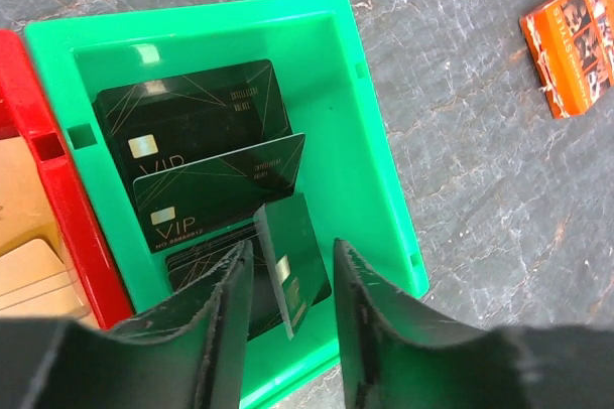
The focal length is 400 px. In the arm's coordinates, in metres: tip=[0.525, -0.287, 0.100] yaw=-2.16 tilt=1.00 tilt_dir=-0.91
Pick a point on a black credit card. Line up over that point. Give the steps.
Black credit card: at (299, 250)
Where the gripper would land: (228, 243)
Gap right in the image ≈ 0.035 m
Gap up in the image ≈ -0.003 m
Image right, in the arm's axes = (cos(yaw), sin(yaw)) = (cos(-2.16), sin(-2.16)) = (-0.556, -0.831)
Image up, in the arm's axes = (-sin(yaw), cos(yaw)) = (0.831, -0.556)
Move = gap right · image right + gap up · image up = 0.035 · (-0.556, -0.831) + (-0.003) · (0.831, -0.556) = (-0.022, -0.027) m
Goal = tip + move = (0.525, -0.287) + (-0.022, -0.027) = (0.503, -0.314) m
Length of the move = √((-0.022)² + (-0.027)²) = 0.035 m
Lined up already (within 0.02 m)? 0.035 ≥ 0.02, so no
